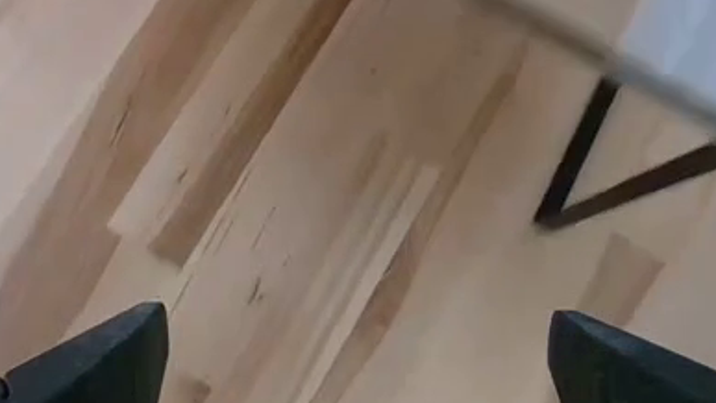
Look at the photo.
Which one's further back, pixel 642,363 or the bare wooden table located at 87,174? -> the bare wooden table located at 87,174
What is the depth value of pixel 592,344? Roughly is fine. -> 10 cm
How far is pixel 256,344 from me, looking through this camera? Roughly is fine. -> 28 cm
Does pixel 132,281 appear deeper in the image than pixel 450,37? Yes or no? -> no
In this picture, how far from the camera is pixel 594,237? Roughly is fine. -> 32 cm
